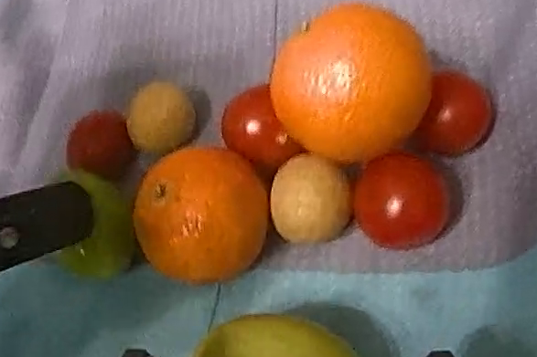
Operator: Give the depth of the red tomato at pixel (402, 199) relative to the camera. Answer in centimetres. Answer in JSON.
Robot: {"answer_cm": 15.0}
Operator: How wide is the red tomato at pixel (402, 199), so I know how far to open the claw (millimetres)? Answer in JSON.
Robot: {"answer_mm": 27}
